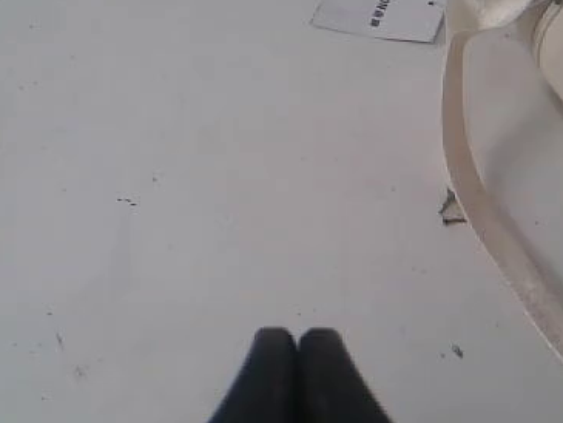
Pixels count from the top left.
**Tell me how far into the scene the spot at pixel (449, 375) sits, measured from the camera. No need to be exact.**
Relative to the camera, the spot at pixel (449, 375) sits at a depth of 24 cm.

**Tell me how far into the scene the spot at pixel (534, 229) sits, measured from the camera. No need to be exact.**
Relative to the camera, the spot at pixel (534, 229) sits at a depth of 28 cm.

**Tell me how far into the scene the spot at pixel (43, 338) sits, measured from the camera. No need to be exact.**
Relative to the camera, the spot at pixel (43, 338) sits at a depth of 26 cm.

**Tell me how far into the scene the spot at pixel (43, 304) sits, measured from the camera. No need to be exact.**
Relative to the camera, the spot at pixel (43, 304) sits at a depth of 27 cm.

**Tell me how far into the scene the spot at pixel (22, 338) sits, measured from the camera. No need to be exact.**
Relative to the camera, the spot at pixel (22, 338) sits at a depth of 26 cm.

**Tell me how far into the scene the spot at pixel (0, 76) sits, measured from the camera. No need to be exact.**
Relative to the camera, the spot at pixel (0, 76) sits at a depth of 37 cm.

